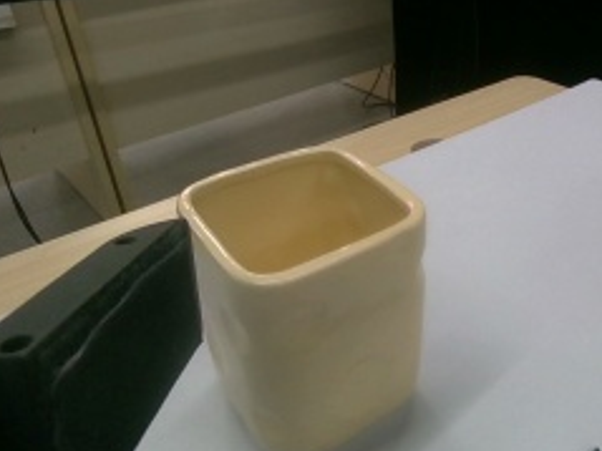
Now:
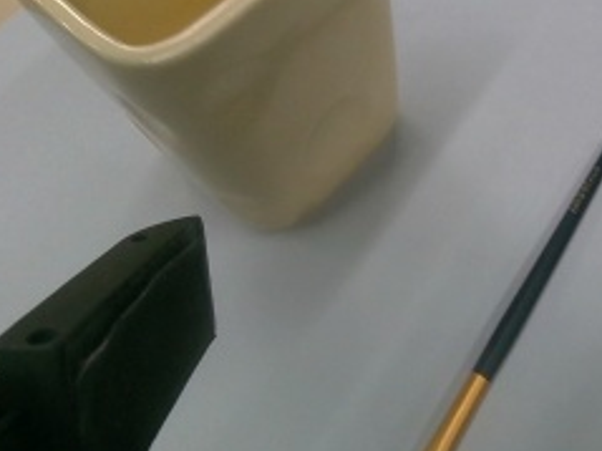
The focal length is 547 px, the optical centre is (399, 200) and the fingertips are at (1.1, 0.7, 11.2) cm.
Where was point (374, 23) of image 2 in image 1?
[408, 302]
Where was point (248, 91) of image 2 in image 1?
[310, 322]
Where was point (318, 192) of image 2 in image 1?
[336, 435]
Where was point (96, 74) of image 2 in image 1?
[216, 288]
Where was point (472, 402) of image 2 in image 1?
out of view
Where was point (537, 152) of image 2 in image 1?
[532, 444]
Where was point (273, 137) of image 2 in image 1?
[316, 365]
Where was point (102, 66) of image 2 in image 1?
[224, 281]
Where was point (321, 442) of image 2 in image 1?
out of view
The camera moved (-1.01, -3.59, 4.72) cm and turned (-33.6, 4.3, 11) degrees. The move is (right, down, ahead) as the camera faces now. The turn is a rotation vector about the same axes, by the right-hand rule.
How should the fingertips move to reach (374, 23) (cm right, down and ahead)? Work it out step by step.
Match in image 1: (408, 302)
Lens distortion: small
With the camera's turn undone = (408, 302) rotated by (33.6, -4.3, -11) degrees = (353, -30)
Parallax in y = -30 - 23 = -53 px
Pixels from centre = -30 - 200 = -230 px
Depth = (focal length * move down - pixels from centre * move ahead) / parallax = (547 * (-3.59) - (-230) * 4.72) / (-53) = (-1963.73 - (-1085.6)) / (-53) = -878.13 / (-53) = 16.6 cm
Right of the camera = (x - centre x) * depth / focal length = (374 - 399) * 16.6 / 547 = -0.8 cm
Down from the camera = (y - centre y) * depth / focal length = (23 - 200) * 16.6 / 547 = -5.4 cm
From the fingertips = (right, down, depth) - fingertips = (-0.8, -5.4, 16.6) - (1.1, 0.7, 11.2) = (-1.9, -6.1, 5.4) cm
Is that point where the fingertips would close? no
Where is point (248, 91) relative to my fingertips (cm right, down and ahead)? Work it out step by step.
Match in image 1: (310, 322)
Lens distortion: small
With the camera's turn undone = (310, 322) rotated by (33.6, -4.3, -11) degrees = (256, 12)
Parallax in y = 12 - 91 = -79 px
Pixels from centre = 12 - 200 = -188 px
Depth = (focal length * move down - pixels from centre * move ahead) / parallax = (547 * (-3.59) - (-188) * 4.72) / (-79) = (-1963.73 - (-887.36)) / (-79) = -1076.37 / (-79) = 13.6 cm
Right of the camera = (x - centre x) * depth / focal length = (248 - 399) * 13.6 / 547 = -3.8 cm
Down from the camera = (y - centre y) * depth / focal length = (91 - 200) * 13.6 / 547 = -2.7 cm
From the fingertips = (right, down, depth) - fingertips = (-3.8, -2.7, 13.6) - (1.1, 0.7, 11.2) = (-4.9, -3.4, 2.4) cm
Is that point where the fingertips would close? no
